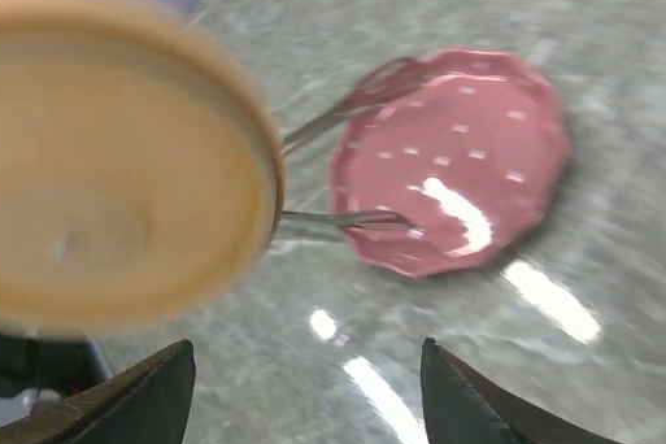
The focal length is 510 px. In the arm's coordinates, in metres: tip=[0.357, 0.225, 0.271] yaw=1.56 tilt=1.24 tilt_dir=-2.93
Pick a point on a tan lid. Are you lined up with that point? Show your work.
Tan lid: at (92, 182)
Spot straight below the gripper: (513, 409)
Gap right in the image ≈ -0.025 m
Gap up in the image ≈ 0.037 m
Image right, in the arm's axes = (cos(yaw), sin(yaw)) = (cos(1.56), sin(1.56)) = (0.011, 1.000)
Image up, in the arm's axes = (-sin(yaw), cos(yaw)) = (-1.000, 0.011)
Move = gap right × image right + gap up × image up = -0.025 × (0.011, 1.000) + 0.037 × (-1.000, 0.011) = (-0.037, -0.025) m
Goal = tip + move = (0.357, 0.225) + (-0.037, -0.025) = (0.320, 0.200) m
Distance to move = √((-0.037)² + (-0.025)²) = 0.045 m
Lined up (within 0.02 m)? 0.045 ≥ 0.02, so no
